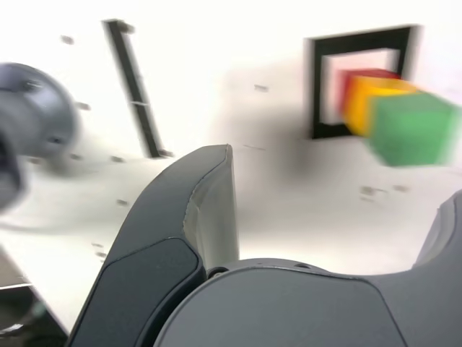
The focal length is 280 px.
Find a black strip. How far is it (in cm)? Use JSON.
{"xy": [120, 45], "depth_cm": 27.3}
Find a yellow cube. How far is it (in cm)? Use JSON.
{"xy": [364, 87], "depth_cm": 22.9}
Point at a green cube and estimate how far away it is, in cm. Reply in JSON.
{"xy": [413, 126], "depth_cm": 17.3}
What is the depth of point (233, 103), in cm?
29.9
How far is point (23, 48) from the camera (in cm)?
27.8
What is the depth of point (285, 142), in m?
0.320
